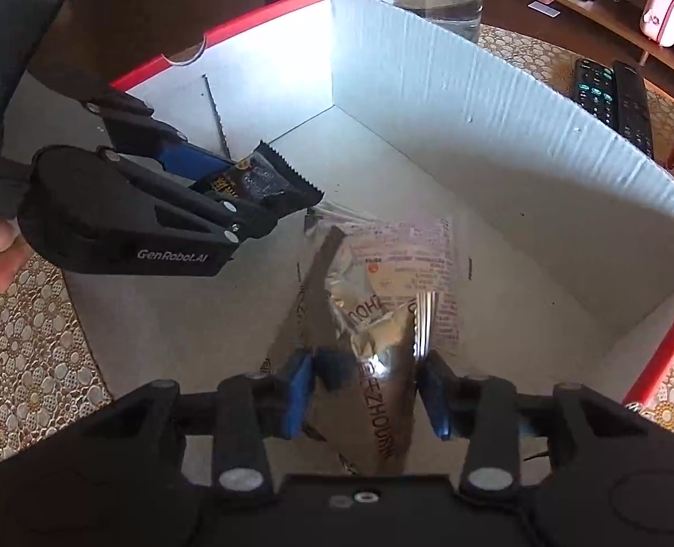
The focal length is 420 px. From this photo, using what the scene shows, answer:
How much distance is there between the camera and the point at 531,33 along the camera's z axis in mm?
1217

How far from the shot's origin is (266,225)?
0.759ft

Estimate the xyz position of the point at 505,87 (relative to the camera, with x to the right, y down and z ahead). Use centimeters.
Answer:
(8.2, -9.2, 18.2)

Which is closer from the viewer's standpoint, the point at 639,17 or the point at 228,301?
the point at 228,301

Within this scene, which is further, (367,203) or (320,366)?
(367,203)

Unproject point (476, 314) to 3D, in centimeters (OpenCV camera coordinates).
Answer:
(7.9, 2.4, 23.1)

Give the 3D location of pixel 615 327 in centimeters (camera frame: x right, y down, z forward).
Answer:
(16.2, 3.3, 20.8)

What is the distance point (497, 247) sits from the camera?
250mm

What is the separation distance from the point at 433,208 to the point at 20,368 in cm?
31.3

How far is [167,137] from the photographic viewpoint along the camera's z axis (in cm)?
19.8

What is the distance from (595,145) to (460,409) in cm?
14.1

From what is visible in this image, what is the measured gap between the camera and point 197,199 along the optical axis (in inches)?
6.44

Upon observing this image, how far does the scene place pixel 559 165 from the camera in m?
0.18

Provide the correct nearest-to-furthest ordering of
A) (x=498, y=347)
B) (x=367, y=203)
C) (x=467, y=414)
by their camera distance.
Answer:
(x=467, y=414) → (x=498, y=347) → (x=367, y=203)

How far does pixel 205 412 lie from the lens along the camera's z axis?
8.8cm

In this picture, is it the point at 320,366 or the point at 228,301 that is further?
the point at 228,301

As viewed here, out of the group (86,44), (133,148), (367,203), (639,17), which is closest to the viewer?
(133,148)

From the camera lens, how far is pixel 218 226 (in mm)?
167

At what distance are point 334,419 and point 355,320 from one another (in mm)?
33

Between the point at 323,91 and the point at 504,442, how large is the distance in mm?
300

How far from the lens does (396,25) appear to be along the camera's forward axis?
0.22m

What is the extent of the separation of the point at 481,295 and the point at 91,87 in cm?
23.8

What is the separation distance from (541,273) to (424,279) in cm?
9.4
